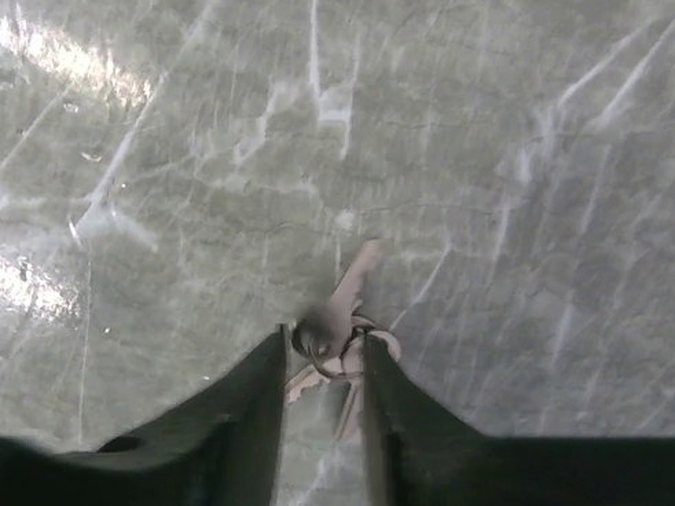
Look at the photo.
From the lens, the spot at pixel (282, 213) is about 156 mm away.
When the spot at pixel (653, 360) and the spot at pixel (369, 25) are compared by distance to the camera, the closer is the spot at pixel (369, 25).
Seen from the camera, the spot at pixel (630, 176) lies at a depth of 161 mm.
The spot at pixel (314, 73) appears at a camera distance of 149 mm.
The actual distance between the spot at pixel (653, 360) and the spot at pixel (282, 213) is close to 130 mm.
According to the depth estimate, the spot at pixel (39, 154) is 149 mm from the camera.
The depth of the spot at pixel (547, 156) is 158 mm.
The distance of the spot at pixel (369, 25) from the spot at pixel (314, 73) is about 19 mm.
